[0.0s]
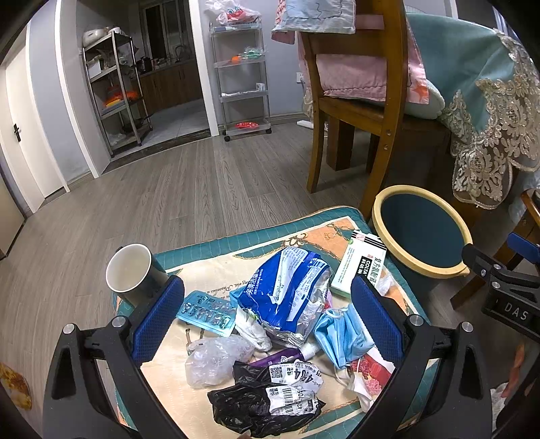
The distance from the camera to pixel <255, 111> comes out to 142.3 cm.
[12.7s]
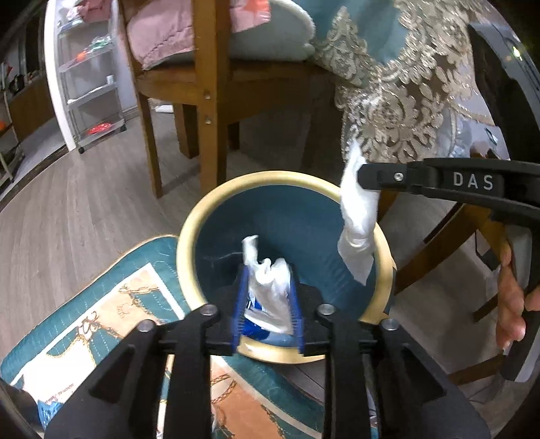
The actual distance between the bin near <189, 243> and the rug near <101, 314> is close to 15.1 cm.
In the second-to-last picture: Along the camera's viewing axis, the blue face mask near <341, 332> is 21.1 cm out.
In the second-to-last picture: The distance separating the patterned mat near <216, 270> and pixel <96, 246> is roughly 81.4 cm.
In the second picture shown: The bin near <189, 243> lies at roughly 22.1 cm from the camera.
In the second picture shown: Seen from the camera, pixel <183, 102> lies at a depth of 26.8 cm.
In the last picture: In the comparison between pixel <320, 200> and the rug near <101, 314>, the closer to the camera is the rug near <101, 314>.
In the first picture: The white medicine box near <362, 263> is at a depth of 30.4 cm.
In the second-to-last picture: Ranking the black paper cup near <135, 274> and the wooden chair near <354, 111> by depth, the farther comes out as the wooden chair.
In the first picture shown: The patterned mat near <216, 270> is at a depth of 34.7 cm.
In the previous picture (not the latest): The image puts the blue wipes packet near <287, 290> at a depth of 24.4 cm.
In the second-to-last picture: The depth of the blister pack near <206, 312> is 27.3 cm.
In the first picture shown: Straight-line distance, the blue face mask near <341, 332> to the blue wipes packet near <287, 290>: 8.6 cm.
